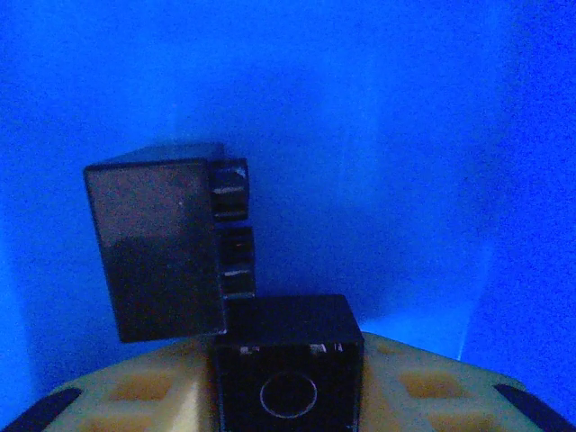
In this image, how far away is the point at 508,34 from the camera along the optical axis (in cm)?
8.0

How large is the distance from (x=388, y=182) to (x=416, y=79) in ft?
0.082

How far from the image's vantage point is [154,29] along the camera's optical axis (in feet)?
0.248

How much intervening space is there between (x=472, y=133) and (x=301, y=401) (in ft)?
0.244

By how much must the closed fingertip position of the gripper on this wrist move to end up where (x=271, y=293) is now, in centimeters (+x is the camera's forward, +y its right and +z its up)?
(0.3, -0.4, 1.4)

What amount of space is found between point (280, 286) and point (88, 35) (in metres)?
0.073

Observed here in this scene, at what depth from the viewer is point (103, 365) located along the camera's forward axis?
0.320 feet

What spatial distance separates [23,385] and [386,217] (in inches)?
4.31

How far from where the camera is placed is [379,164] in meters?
0.088

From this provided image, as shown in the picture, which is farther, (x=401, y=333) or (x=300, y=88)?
(x=401, y=333)

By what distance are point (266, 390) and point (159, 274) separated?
3.4cm

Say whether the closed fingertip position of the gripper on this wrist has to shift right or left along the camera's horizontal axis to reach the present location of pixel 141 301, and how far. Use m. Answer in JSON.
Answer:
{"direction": "left", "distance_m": 0.025}

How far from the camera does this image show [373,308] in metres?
0.099

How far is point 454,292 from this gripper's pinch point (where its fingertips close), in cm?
5.0

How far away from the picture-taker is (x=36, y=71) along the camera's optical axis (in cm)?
7.5

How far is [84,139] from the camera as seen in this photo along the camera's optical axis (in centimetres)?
8.0

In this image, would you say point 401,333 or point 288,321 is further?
point 401,333

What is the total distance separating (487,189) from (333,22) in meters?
0.056

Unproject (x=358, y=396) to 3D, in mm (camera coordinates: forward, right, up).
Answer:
(74, 16, -38)

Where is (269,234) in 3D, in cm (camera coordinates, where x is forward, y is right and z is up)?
(9.1, -0.3, -0.4)

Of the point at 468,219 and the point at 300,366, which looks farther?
the point at 468,219

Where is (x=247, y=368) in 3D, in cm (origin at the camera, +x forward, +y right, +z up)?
(7.2, -0.7, -3.1)

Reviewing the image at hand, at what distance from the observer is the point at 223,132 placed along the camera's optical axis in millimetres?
83

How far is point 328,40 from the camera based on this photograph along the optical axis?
79 millimetres
